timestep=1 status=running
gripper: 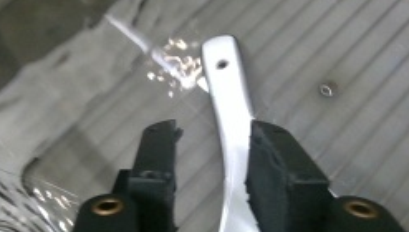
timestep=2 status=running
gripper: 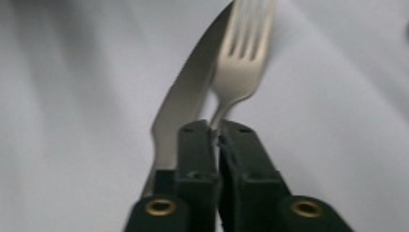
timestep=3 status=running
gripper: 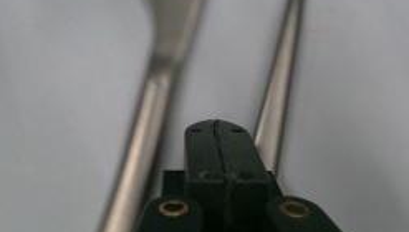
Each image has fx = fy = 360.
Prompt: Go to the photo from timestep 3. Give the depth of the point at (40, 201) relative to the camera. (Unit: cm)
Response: 10.6

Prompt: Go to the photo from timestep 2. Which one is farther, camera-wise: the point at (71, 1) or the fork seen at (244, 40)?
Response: point at (71, 1)

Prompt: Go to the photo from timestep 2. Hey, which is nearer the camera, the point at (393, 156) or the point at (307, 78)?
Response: point at (393, 156)

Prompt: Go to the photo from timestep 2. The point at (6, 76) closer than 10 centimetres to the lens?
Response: no

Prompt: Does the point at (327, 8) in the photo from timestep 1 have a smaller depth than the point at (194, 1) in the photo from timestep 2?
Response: yes

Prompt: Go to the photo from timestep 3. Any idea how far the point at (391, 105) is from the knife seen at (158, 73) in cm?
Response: 7.5

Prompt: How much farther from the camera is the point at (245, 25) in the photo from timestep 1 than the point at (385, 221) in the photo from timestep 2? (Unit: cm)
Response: 3.7

